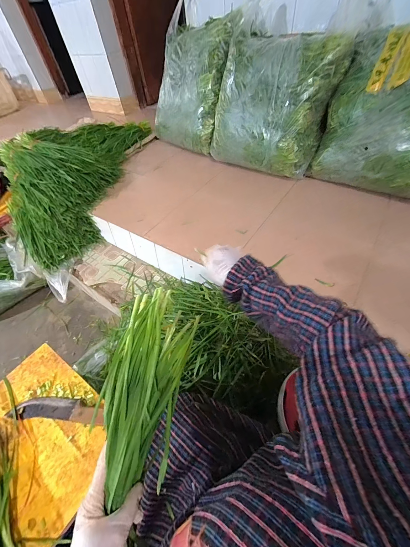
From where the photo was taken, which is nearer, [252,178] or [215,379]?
[215,379]

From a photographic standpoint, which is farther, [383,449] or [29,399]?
[29,399]

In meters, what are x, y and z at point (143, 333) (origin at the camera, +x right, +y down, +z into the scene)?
(-0.091, 0.088, 0.340)

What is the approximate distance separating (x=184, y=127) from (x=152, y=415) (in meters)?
1.551

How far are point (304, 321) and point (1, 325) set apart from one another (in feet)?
4.892

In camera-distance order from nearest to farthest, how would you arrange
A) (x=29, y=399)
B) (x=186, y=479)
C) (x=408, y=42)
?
(x=186, y=479) → (x=29, y=399) → (x=408, y=42)

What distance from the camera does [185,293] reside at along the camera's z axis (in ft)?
2.491

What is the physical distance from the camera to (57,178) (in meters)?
1.093

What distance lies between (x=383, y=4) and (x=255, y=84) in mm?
554

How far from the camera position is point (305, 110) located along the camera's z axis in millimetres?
1007

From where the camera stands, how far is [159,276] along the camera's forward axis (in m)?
1.068

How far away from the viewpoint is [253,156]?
117.6 centimetres

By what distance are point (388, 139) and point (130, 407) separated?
3.928ft

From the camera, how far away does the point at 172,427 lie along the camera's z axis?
43.4 cm

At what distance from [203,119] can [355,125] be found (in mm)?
788

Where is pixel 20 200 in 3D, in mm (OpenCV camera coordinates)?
(-960, -378, 1192)

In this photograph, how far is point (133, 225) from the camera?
107.0 centimetres

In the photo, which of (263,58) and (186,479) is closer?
(186,479)

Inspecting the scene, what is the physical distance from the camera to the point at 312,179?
118.7 cm

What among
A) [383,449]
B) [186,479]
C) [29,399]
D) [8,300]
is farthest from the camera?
[8,300]

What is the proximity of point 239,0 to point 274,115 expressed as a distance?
0.789m

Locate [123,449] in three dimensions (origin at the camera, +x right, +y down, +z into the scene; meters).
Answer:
(-0.101, 0.218, 0.285)

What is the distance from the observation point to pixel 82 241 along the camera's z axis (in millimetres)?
1211
